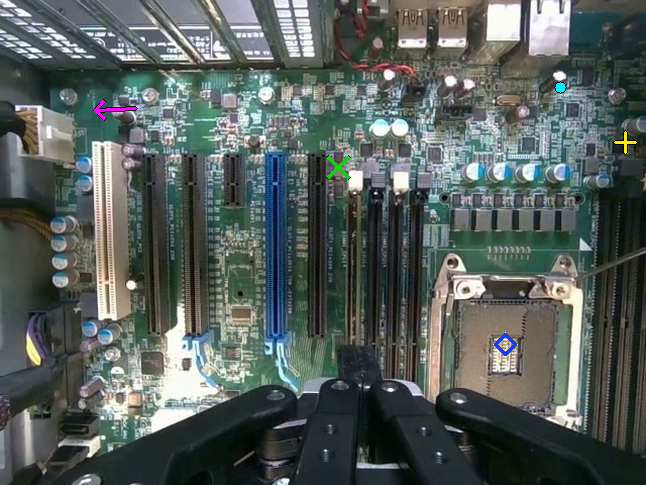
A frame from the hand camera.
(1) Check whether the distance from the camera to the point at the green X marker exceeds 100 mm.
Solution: yes
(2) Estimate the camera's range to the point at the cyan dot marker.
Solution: 190 mm
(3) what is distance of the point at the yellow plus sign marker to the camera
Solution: 191 mm
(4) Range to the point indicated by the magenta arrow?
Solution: 196 mm
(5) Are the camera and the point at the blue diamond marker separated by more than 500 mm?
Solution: no
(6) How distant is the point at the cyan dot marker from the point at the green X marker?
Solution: 114 mm
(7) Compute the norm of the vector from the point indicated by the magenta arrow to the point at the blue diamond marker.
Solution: 236 mm
